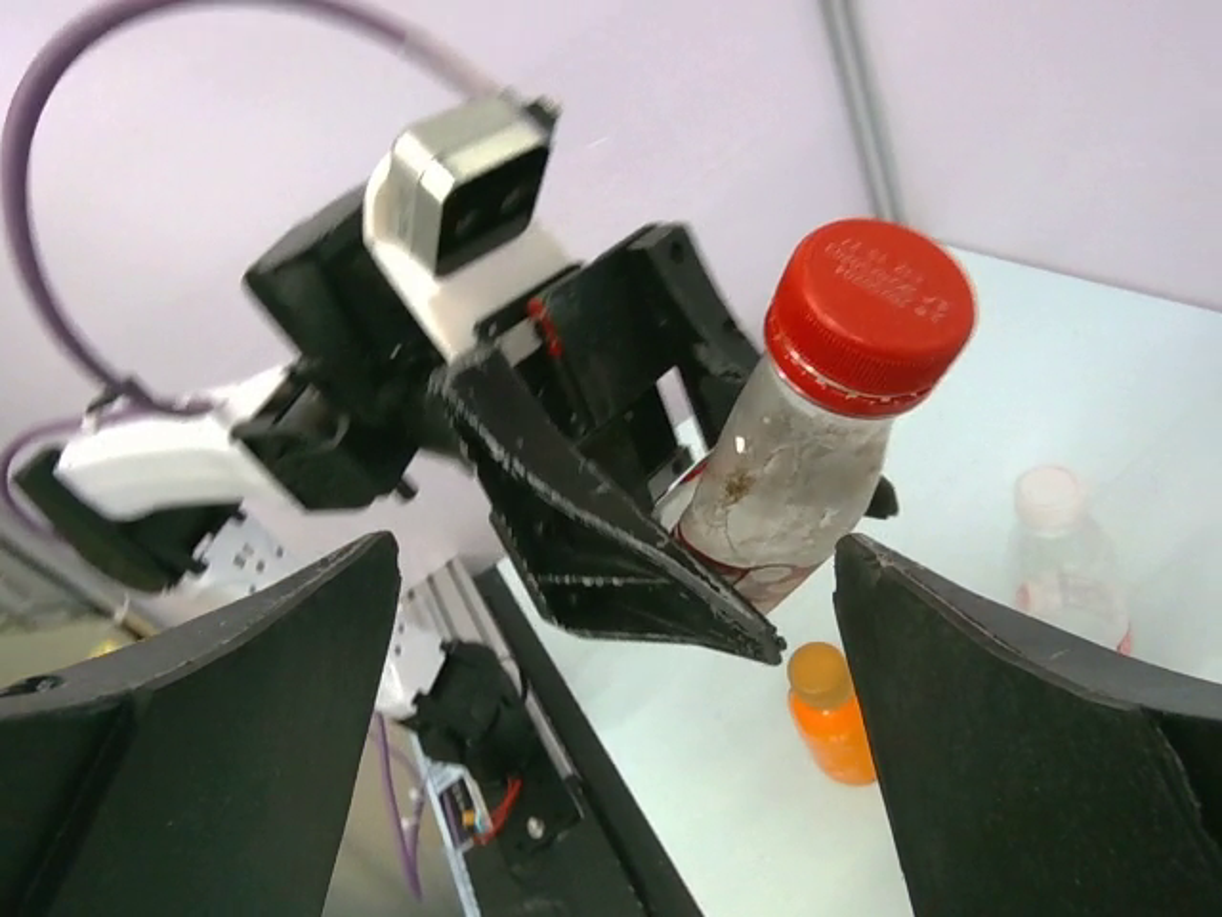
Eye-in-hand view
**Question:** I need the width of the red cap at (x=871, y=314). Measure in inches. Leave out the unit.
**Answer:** 1.5

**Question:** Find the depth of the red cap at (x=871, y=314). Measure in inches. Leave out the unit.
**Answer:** 5.7

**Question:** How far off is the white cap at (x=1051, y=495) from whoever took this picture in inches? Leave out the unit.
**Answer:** 15.0

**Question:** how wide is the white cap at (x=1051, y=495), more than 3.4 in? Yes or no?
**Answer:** No.

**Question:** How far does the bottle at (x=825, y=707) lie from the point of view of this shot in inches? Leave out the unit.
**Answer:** 19.0

